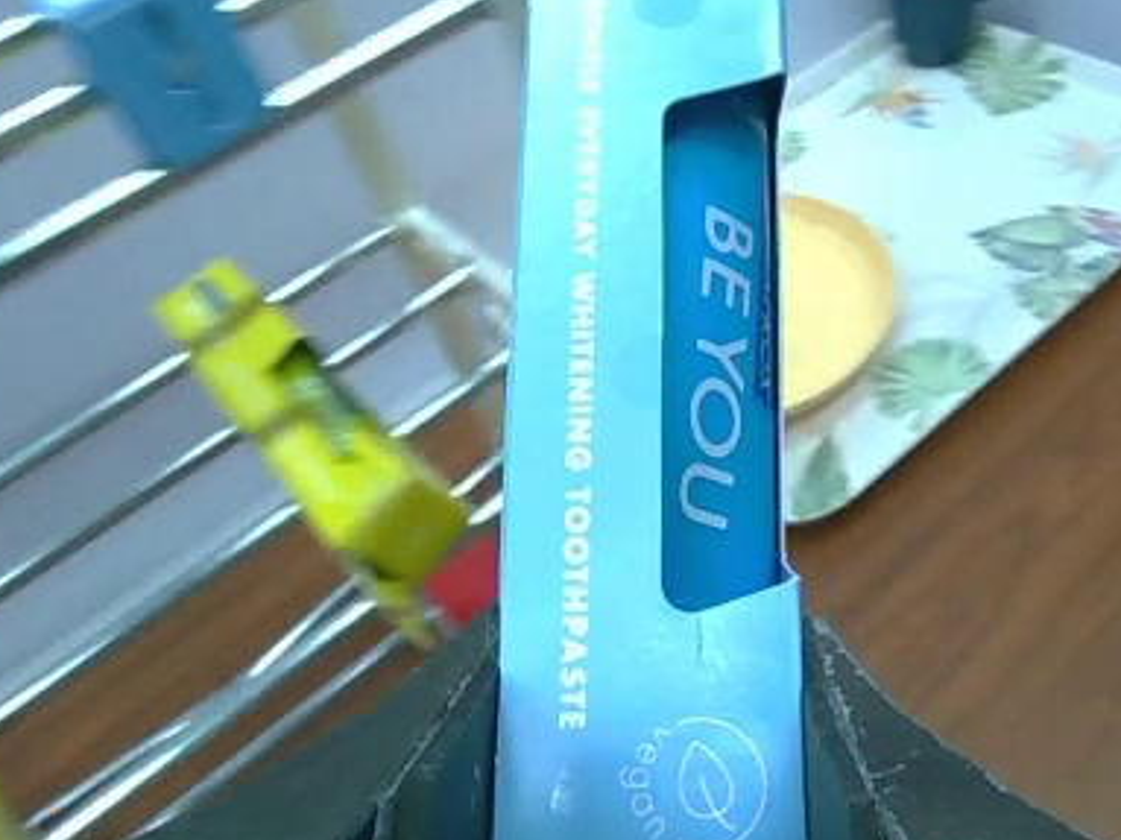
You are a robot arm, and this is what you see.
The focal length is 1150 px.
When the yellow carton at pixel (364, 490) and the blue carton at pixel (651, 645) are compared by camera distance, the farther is the yellow carton.
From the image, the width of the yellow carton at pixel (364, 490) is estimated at 3.9 cm.
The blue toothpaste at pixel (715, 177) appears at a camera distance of 13.8 cm.
